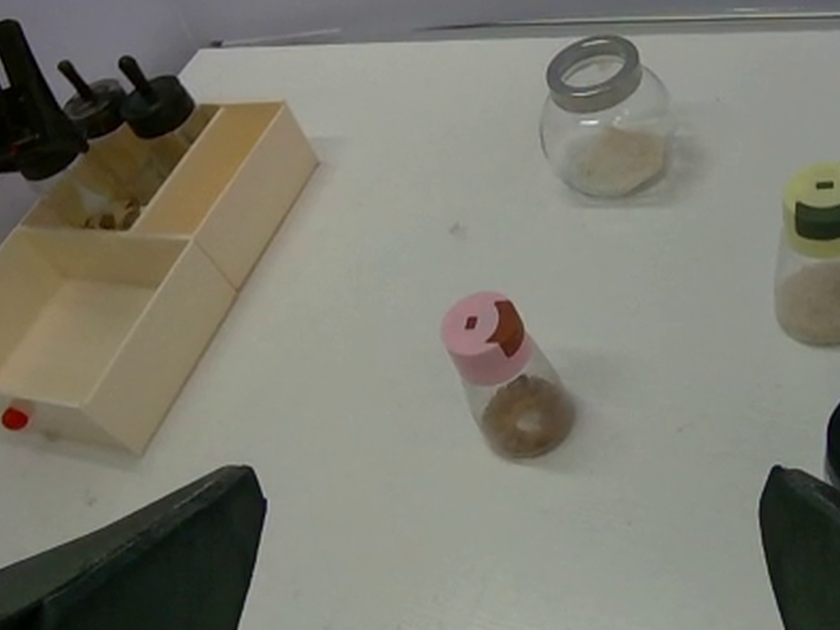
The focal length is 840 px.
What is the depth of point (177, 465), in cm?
63.0
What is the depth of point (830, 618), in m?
0.114
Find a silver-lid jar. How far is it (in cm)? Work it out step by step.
Pixel: (605, 115)
Edges: (607, 37), (607, 198)
Apparent size = 198 − 37 = 161 px
Real size ≈ 11.9 cm
Depth = focal length × real size ÷ apparent size = 840 × 11.9 ÷ 161 = 62.1 cm
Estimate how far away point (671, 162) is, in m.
0.668
